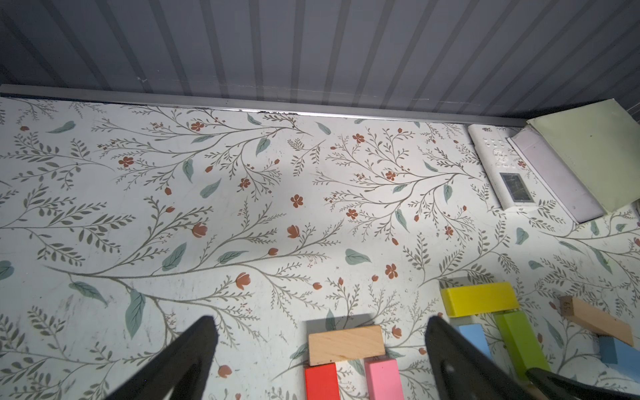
For someone opposite the camera, to bring the yellow block at 467,300 closer to the plain tan block at 334,346, should I say move it to your right or left?
Answer: Right.
Suppose a laser rangefinder on the camera measures both. Which reflection returns later, the lime green rectangular wooden block at 516,331 or the white remote?
Answer: The white remote.
Which way would a fan aimed from the plain tan block at 334,346 at the white remote push the air, left or right as seen by the camera?
Answer: Right.
Between the lime green rectangular wooden block at 516,331 and the image centre, which has the smaller pixel x-coordinate, the centre or the object?
Answer: The centre.
When painting this scene from back to front, would the white remote be painted before the lime green rectangular wooden block at 516,331?
Answer: Yes.
